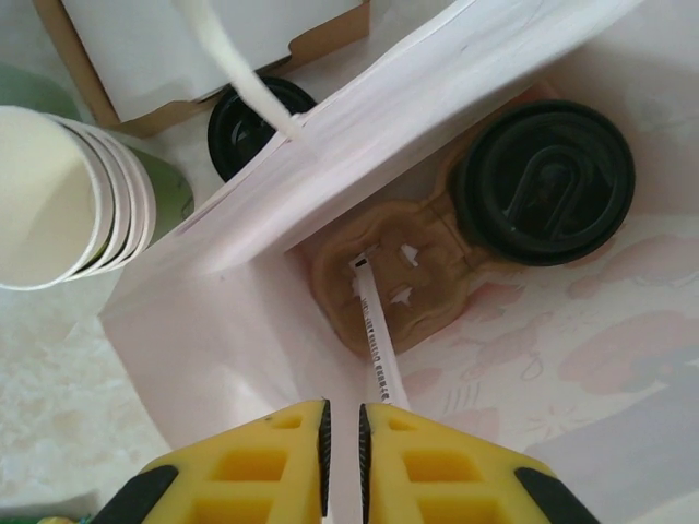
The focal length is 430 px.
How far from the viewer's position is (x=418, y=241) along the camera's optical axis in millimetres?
331

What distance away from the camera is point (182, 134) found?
351 millimetres

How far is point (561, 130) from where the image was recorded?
217mm

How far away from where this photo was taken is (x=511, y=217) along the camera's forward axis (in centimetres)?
22.1

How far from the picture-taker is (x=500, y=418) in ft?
0.598

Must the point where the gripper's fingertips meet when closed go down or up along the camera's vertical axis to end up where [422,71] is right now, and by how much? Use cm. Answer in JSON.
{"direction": "up", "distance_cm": 8.7}

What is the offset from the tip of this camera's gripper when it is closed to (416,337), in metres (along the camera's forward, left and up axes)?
(0.219, -0.053, -0.018)

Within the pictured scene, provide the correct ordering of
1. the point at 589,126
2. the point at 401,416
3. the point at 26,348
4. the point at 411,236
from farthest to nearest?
1. the point at 26,348
2. the point at 411,236
3. the point at 589,126
4. the point at 401,416

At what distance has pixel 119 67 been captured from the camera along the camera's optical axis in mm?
318

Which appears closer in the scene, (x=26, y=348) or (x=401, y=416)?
(x=401, y=416)

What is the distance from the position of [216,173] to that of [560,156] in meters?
0.256

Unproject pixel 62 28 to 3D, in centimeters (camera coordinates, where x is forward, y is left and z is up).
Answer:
(30.5, 20.0, 17.0)

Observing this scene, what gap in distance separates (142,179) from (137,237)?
3.4cm

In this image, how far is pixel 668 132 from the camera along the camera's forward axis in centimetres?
20.9

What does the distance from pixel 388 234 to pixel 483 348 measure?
0.391ft

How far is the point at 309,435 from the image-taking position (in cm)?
7.4

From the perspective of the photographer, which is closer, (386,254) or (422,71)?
(422,71)

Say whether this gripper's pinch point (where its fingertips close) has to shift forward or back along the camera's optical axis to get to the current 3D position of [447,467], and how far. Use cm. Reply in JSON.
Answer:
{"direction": "back", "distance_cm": 2.1}

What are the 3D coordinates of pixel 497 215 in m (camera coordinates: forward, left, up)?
(0.221, -0.080, 0.026)

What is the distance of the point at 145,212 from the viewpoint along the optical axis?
0.252 metres

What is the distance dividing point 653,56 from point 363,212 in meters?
0.184

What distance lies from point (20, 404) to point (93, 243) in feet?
0.969

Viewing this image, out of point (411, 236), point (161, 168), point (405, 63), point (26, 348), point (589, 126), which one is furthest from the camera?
point (26, 348)

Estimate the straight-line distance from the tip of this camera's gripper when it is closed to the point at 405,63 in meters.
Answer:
0.085

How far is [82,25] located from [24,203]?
16.9cm

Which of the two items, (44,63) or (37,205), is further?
(44,63)

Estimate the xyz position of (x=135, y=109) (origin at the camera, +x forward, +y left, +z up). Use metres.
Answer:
(0.322, 0.156, 0.118)
